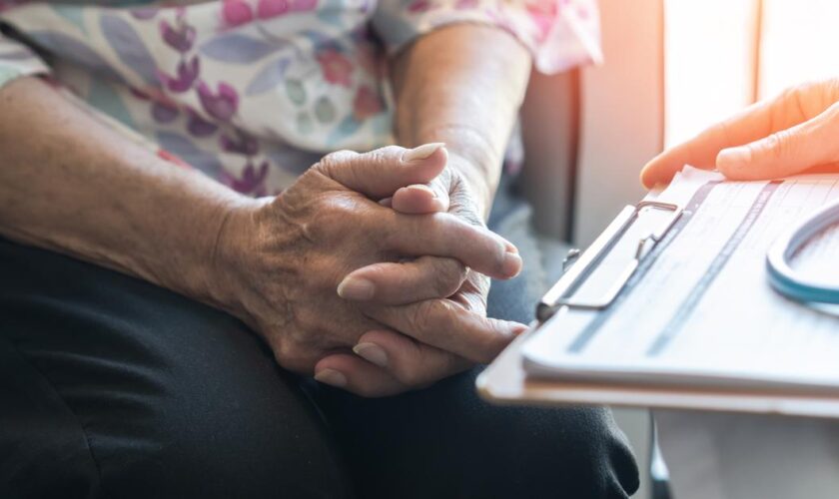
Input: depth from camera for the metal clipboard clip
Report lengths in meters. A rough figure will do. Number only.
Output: 0.69
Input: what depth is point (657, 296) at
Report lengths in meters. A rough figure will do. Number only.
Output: 0.65
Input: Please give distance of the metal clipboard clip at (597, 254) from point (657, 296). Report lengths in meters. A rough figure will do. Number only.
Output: 0.05
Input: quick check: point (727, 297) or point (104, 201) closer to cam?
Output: point (727, 297)
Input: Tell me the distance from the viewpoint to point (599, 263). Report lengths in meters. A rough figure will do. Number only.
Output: 0.69
